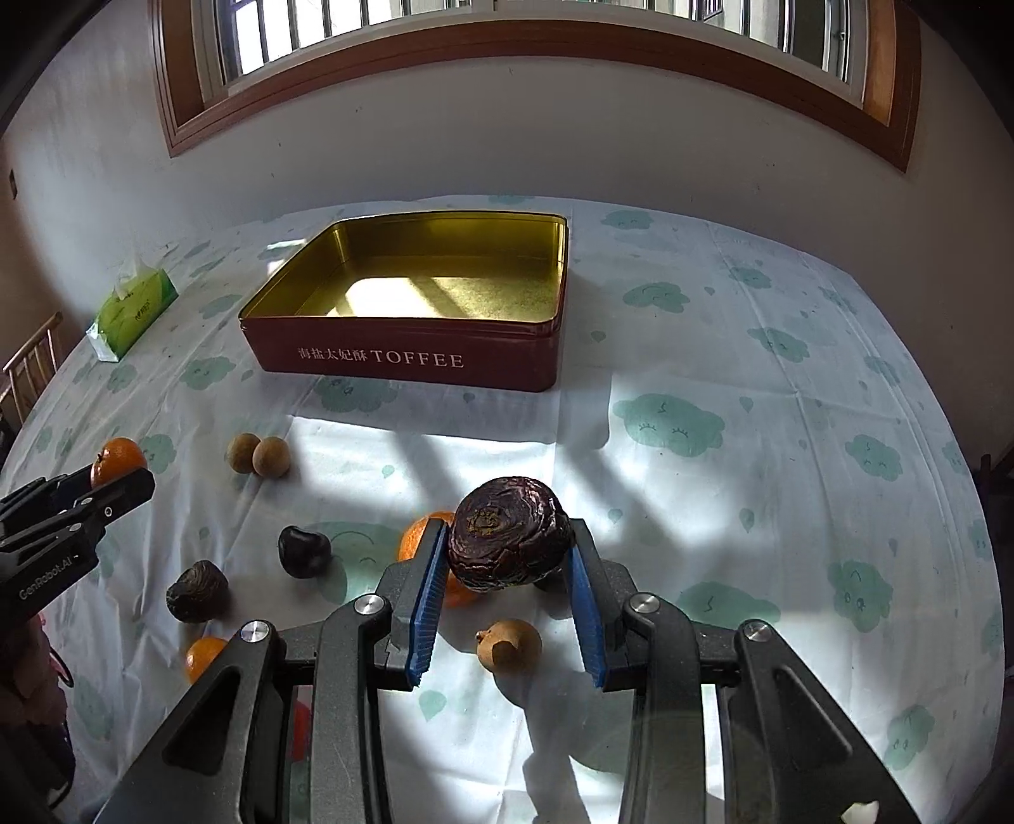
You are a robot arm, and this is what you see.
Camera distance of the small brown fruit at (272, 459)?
Looks like 19.5 cm.
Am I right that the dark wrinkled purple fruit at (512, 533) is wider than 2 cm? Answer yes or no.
yes
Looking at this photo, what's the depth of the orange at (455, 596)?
Depth: 15.0 cm.
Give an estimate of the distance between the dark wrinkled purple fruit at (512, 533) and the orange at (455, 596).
About 6.6 cm apart.
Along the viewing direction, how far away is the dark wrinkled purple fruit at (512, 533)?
The camera is 10.3 cm from the dark wrinkled purple fruit at (512, 533).
